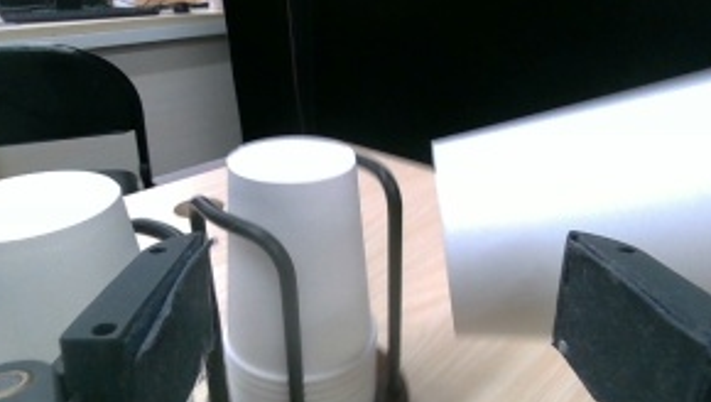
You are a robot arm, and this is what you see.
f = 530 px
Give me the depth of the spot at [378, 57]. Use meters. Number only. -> 1.509
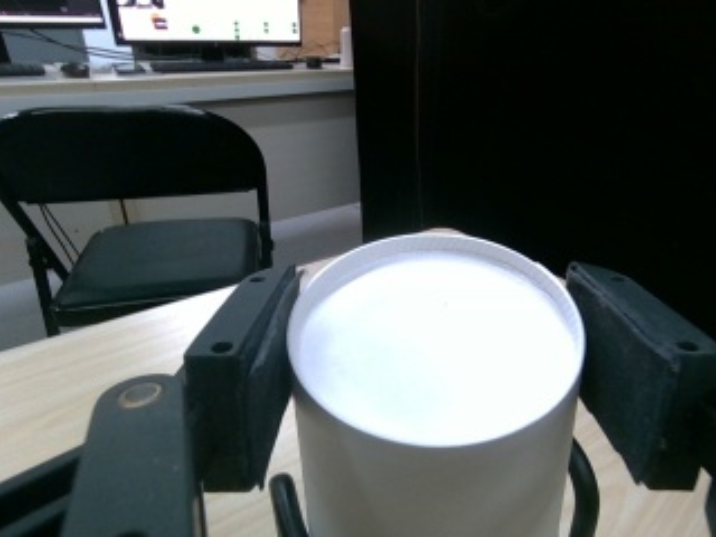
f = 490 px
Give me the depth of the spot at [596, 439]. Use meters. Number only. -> 0.309
